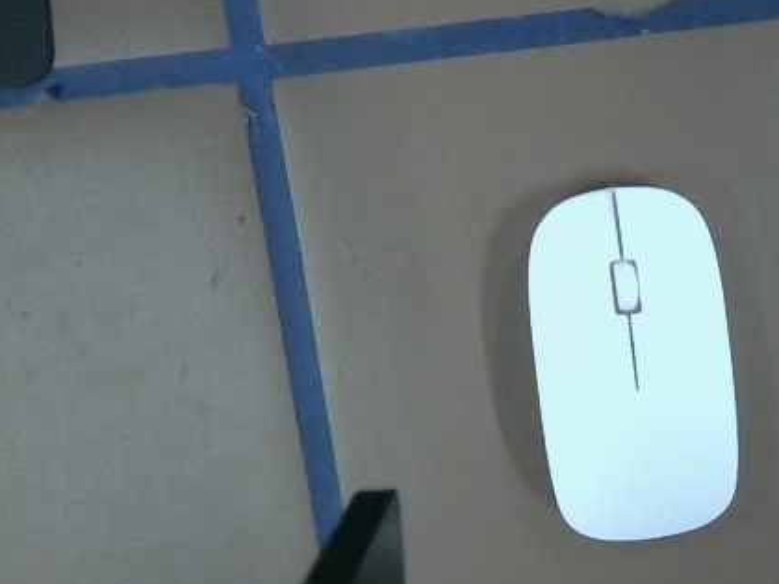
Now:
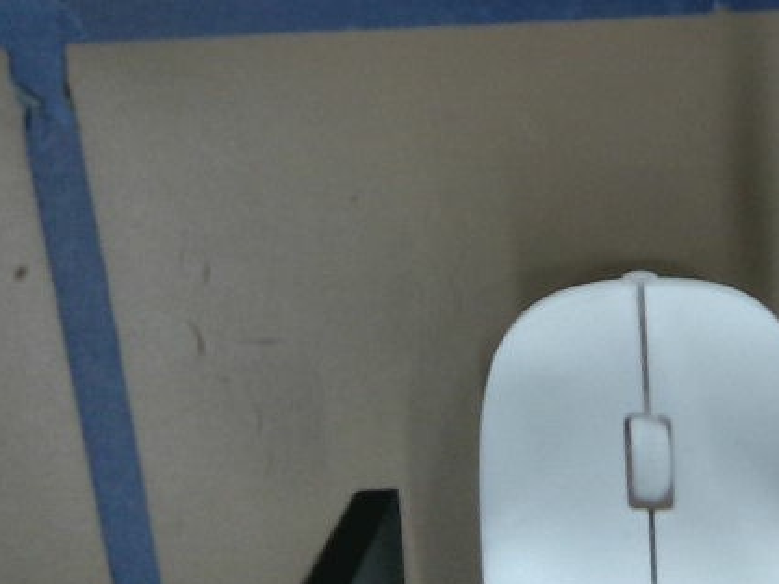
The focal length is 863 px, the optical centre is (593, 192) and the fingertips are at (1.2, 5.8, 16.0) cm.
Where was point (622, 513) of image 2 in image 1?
[612, 317]
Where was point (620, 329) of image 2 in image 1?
[603, 214]
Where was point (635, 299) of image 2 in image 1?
[610, 198]
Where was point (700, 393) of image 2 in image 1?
[652, 247]
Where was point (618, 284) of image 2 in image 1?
[600, 192]
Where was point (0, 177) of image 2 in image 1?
[233, 161]
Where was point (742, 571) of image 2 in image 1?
[683, 346]
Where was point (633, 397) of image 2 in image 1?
[613, 251]
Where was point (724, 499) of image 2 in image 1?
[670, 306]
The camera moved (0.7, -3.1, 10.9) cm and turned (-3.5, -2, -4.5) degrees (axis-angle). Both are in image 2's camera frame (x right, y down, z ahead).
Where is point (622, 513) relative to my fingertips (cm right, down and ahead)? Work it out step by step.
Match in image 1: (612, 317)
Lens distortion: small
With the camera's turn undone = (612, 317) rotated by (3.5, 2, 4.5) degrees = (634, 266)
Disparity in y = 266 - 513 = -247 px
Pixels from centre = 266 - 192 = 74 px
Depth = (focal length × move down - pixels from centre × move ahead) / disparity = (863 × (-3.1) - 74 × 10.9) / (-247) = (-2675.3 - 806.6) / (-247) = -3481.9 / (-247) = 14.1 cm
Right of the camera = (x - centre x) × depth / focal length = (622 - 593) × 14.1 / 863 = 0.5 cm
Down from the camera = (y - centre y) × depth / focal length = (513 - 192) × 14.1 / 863 = 5.2 cm
Offset = (right, down, depth) - fingertips = (0.5, 5.2, 14.1) - (1.2, 5.8, 16.0) = (-0.7, -0.6, -1.9) cm
Between the fingers? yes
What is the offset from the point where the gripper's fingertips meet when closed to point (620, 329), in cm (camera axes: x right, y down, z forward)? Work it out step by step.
Match in image 1: (603, 214)
Lens distortion: small
With the camera's turn undone = (603, 214) rotated by (3.5, 2, 4.5) degrees = (633, 163)
Disparity in y = 163 - 329 = -166 px
Pixels from centre = 163 - 192 = -29 px
Depth = (focal length × move down - pixels from centre × move ahead) / disparity = (863 × (-3.1) - (-29) × 10.9) / (-166) = (-2675.3 - (-316.1)) / (-166) = -2359.2 / (-166) = 14.2 cm
Right of the camera = (x - centre x) × depth / focal length = (620 - 593) × 14.2 / 863 = 0.4 cm
Down from the camera = (y - centre y) × depth / focal length = (329 - 192) × 14.2 / 863 = 2.3 cm
Offset = (right, down, depth) - fingertips = (0.4, 2.3, 14.2) - (1.2, 5.8, 16.0) = (-0.8, -3.5, -1.8) cm
Between the fingers? no
